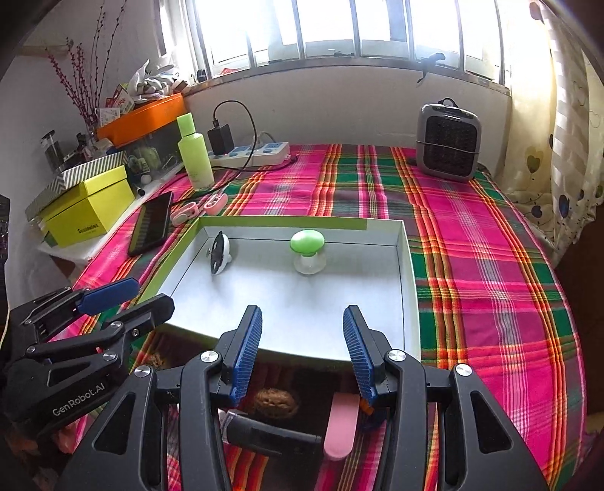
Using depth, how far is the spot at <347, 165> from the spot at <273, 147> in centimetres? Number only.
16.3

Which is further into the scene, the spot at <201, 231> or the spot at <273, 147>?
spot at <273, 147>

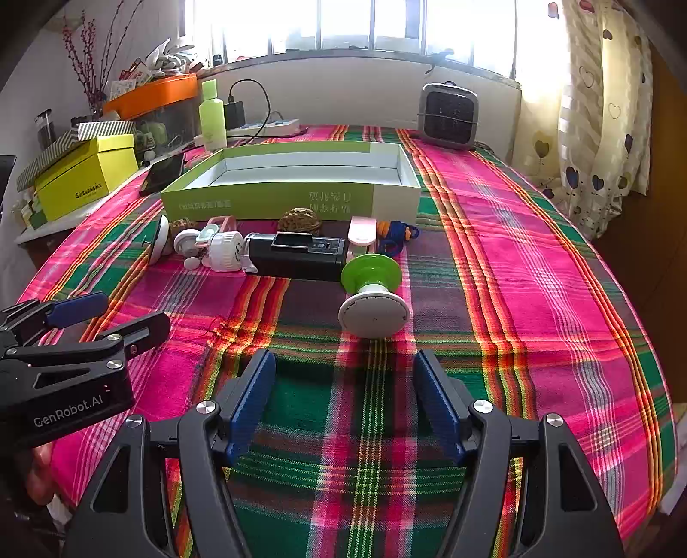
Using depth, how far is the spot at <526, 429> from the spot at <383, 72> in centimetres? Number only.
75.6

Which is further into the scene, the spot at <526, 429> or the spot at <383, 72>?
spot at <383, 72>

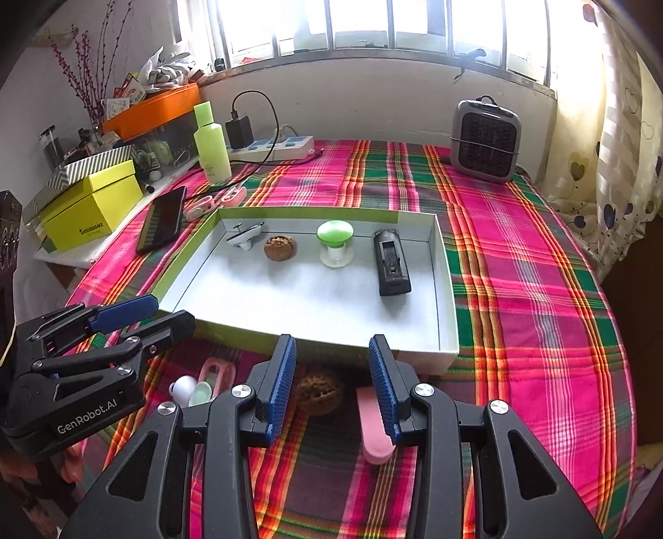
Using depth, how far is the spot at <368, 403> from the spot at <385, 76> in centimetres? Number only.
61.4

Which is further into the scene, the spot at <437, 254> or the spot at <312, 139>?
spot at <312, 139>

